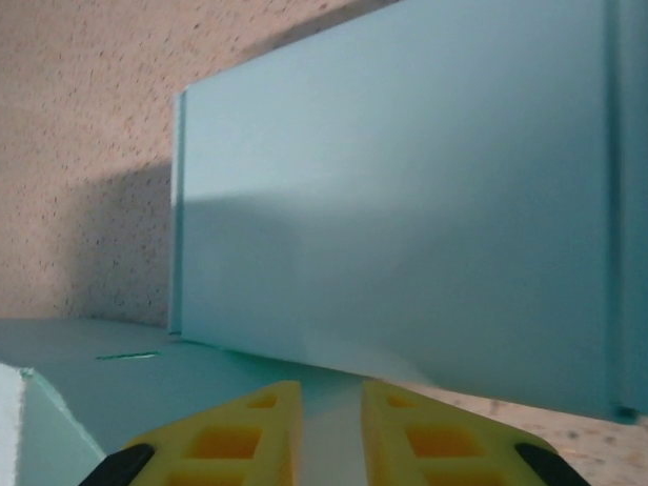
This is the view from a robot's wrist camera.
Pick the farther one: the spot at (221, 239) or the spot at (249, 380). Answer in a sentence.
Between the spot at (221, 239) and the spot at (249, 380), the one lying at greater depth is the spot at (221, 239).
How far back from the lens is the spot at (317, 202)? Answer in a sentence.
Judging by eye, the spot at (317, 202) is 4.8 inches from the camera.
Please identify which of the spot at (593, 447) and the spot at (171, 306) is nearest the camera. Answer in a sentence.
Between the spot at (593, 447) and the spot at (171, 306), the one that comes first in depth is the spot at (593, 447).
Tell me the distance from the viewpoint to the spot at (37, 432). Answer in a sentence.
The spot at (37, 432) has a depth from the camera of 3.8 inches.
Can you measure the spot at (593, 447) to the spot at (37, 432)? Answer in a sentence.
distance from the spot at (593, 447) to the spot at (37, 432) is roughly 5.7 inches
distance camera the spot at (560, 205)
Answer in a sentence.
In this image, the depth of the spot at (560, 205) is roughly 3.4 inches.
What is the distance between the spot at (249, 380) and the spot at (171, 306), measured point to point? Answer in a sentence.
The distance of the spot at (249, 380) from the spot at (171, 306) is about 2.1 inches.
